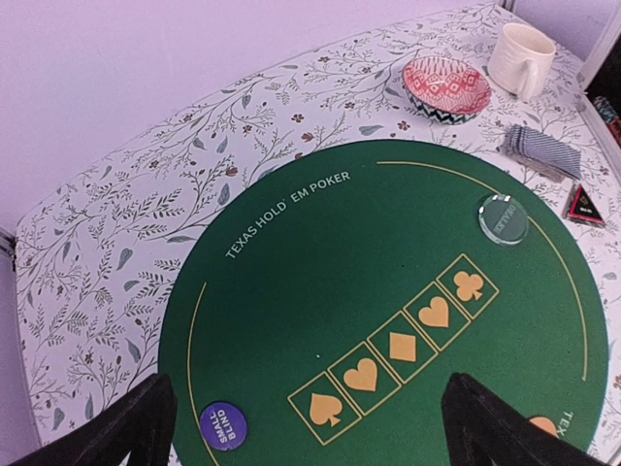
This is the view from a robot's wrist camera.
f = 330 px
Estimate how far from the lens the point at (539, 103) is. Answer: Maybe 40.6cm.
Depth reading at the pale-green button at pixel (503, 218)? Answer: 32.0cm, roughly.
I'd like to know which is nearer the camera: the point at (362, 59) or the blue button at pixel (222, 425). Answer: It looks like the blue button at pixel (222, 425) is nearer.
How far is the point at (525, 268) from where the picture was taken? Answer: 29.6cm.
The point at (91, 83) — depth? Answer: Roughly 36.0cm.
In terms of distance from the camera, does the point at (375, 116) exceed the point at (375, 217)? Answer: yes
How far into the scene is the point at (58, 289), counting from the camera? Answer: I'd say 35.5cm.
